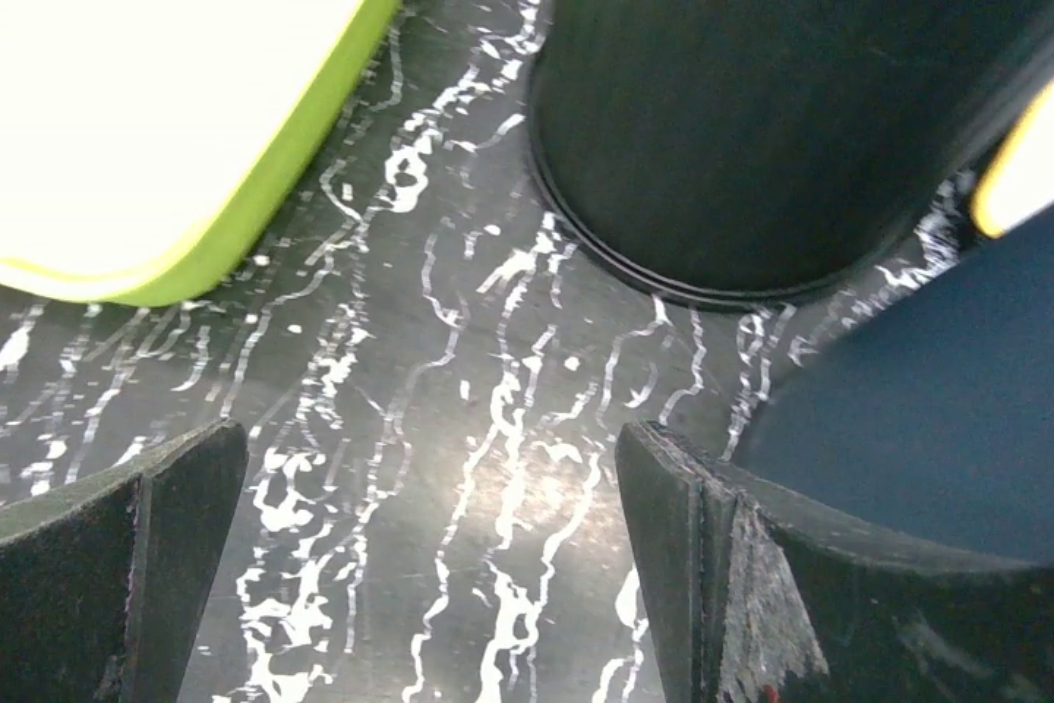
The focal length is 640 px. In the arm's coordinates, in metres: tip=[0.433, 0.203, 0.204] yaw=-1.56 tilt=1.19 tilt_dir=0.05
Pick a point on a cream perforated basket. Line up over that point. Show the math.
Cream perforated basket: at (82, 138)
Going straight down, the gripper lands at: (476, 502)
Gap right in the picture ≈ -0.240 m
Gap up in the picture ≈ 0.220 m
Picture right, in the arm's axes = (cos(yaw), sin(yaw)) = (cos(-1.56), sin(-1.56)) = (0.011, -1.000)
Picture up, in the arm's axes = (-sin(yaw), cos(yaw)) = (1.000, 0.011)
Move = gap right × picture right + gap up × picture up = -0.240 × (0.011, -1.000) + 0.220 × (1.000, 0.011) = (0.217, 0.242) m
Target = tip + move = (0.433, 0.203) + (0.217, 0.242) = (0.650, 0.445) m
Distance to move = √(0.217² + 0.242²) = 0.325 m
Lined up before moving (within 0.02 m)? 0.325 ≥ 0.02, so no
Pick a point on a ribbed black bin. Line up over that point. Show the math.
Ribbed black bin: at (754, 128)
Going straight down, the gripper lands at: (476, 502)
Gap right in the picture ≈ 0.110 m
Gap up in the picture ≈ 0.119 m
Picture right, in the arm's axes = (cos(yaw), sin(yaw)) = (cos(-1.56), sin(-1.56)) = (0.011, -1.000)
Picture up, in the arm's axes = (-sin(yaw), cos(yaw)) = (1.000, 0.011)
Move = gap right × picture right + gap up × picture up = 0.110 × (0.011, -1.000) + 0.119 × (1.000, 0.011) = (0.120, -0.109) m
Target = tip + move = (0.433, 0.203) + (0.120, -0.109) = (0.553, 0.094) m
Distance to move = √(0.120² + (-0.109)²) = 0.162 m
Lined up before moving (within 0.02 m)? 0.162 ≥ 0.02, so no
